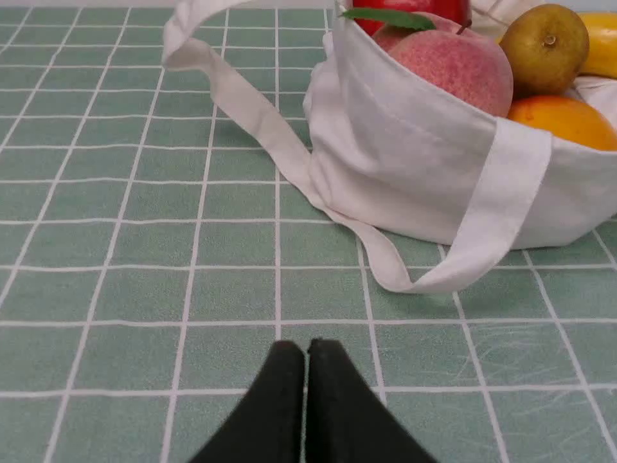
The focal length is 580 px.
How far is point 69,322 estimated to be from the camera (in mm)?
286

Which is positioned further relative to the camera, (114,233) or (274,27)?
(274,27)

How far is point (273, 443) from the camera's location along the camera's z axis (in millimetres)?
77

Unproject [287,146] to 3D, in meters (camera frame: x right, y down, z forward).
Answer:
(-0.014, -0.055, 0.380)

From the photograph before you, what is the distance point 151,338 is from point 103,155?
16.0 cm

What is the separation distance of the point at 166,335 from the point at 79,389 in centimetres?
4.6

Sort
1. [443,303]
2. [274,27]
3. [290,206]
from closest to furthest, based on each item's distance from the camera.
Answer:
[443,303] → [290,206] → [274,27]

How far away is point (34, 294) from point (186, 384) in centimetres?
10.0

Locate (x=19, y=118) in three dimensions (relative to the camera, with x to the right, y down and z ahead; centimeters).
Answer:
(-20.7, -8.1, 41.5)

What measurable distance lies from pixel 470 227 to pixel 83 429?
0.190 metres

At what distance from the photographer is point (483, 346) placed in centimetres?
28.7

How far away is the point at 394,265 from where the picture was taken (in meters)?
0.313

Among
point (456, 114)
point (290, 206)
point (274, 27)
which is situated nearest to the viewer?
point (456, 114)

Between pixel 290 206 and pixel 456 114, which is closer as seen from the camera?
pixel 456 114

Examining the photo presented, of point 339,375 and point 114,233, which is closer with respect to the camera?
point 339,375

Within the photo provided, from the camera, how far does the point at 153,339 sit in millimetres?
281

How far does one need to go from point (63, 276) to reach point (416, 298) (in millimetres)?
188

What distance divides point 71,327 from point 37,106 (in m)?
0.217

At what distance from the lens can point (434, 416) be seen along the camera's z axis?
10.17 inches

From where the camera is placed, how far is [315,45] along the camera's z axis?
51.8 cm

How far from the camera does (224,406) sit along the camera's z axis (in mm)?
257

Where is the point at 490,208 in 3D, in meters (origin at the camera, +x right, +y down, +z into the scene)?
(0.079, -0.010, 0.255)

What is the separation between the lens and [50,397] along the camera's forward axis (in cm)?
25.6
